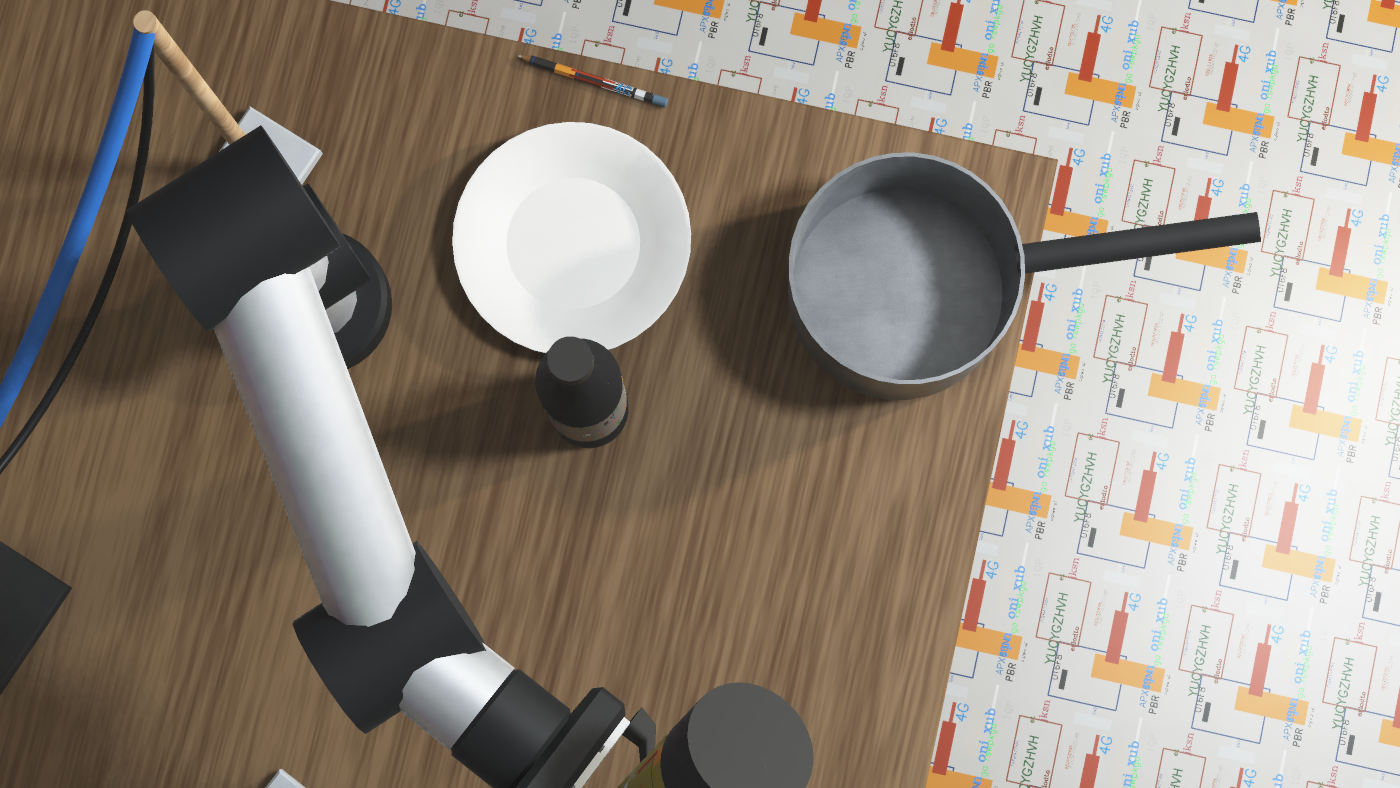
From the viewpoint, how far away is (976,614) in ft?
8.693

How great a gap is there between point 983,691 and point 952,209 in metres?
0.965

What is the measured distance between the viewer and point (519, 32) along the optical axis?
275.4 centimetres

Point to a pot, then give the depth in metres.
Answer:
(936, 271), 1.797 metres

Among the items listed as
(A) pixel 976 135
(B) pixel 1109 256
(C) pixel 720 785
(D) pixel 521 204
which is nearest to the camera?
(C) pixel 720 785

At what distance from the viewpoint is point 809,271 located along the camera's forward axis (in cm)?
179.8

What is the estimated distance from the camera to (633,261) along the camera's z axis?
180.0cm

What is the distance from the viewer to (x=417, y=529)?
5.823 ft

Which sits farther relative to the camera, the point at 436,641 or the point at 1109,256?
the point at 1109,256

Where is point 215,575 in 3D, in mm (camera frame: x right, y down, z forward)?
(-361, 135, 1771)

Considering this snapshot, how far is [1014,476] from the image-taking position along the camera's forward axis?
267.2cm

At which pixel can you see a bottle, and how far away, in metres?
[582,392], 1.606 metres

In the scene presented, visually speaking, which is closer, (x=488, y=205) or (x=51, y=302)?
(x=51, y=302)

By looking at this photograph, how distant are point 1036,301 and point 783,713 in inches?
56.70

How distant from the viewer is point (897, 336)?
1790 millimetres

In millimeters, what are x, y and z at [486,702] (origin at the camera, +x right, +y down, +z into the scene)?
(-126, 182, 1401)

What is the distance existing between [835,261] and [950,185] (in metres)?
0.106

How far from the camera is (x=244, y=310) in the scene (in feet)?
4.309

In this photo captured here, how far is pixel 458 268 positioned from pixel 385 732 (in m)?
0.349
